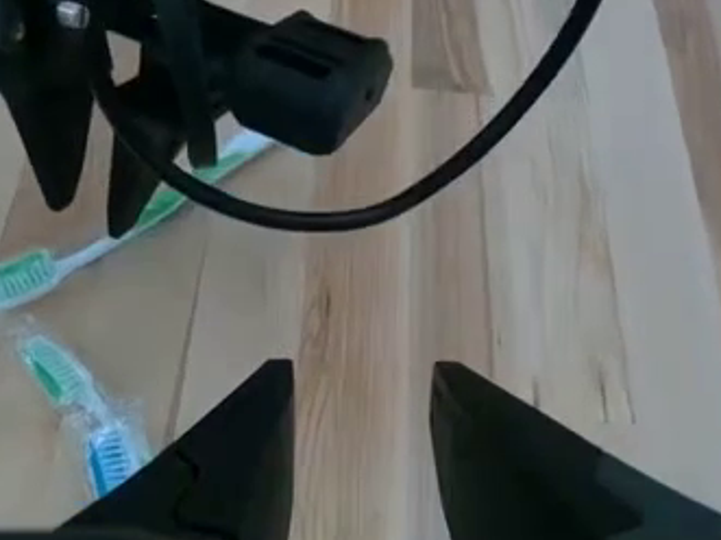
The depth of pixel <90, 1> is 17 cm.
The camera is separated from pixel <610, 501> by 7 cm.
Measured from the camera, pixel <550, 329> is 30 cm away.
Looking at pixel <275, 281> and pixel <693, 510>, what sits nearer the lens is pixel <693, 510>.
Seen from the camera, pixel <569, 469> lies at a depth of 7 cm.
